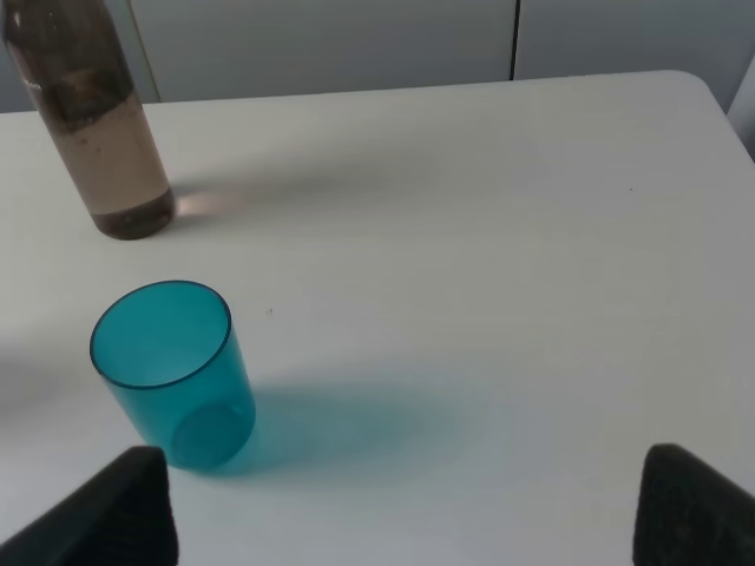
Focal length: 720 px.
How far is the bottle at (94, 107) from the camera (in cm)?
47.5
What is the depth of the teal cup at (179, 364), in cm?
40.5
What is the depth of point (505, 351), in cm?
45.9
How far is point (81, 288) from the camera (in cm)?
51.9
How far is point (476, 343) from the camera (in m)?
0.47
